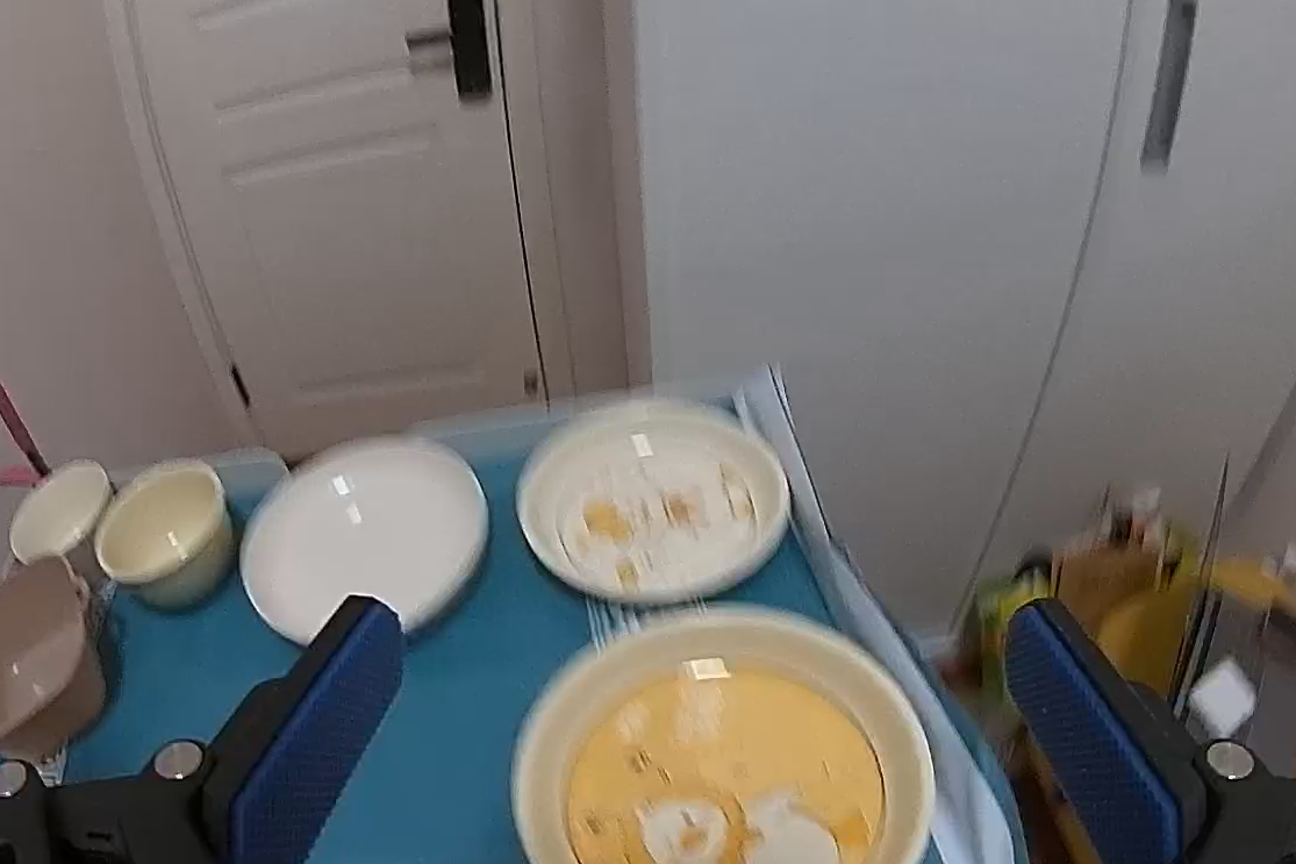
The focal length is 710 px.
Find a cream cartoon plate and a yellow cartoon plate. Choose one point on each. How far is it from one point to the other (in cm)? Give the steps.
Cream cartoon plate: at (656, 505), depth ≈ 54.2 cm
Yellow cartoon plate: at (725, 790), depth ≈ 35.9 cm
Gap across the image ≈ 14.7 cm
Depth gap = 54.2 - 35.9 = 18.3 cm
Total distance = √(gap across the image² + depth gap²) = √(14.7² + 18.3²) = 23.5 cm
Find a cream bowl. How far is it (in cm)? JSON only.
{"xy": [162, 534], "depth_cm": 46.1}
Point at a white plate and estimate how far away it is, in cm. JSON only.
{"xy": [365, 540], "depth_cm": 50.6}
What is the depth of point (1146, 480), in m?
1.08
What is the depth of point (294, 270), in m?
1.39
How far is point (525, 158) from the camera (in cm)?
135.0
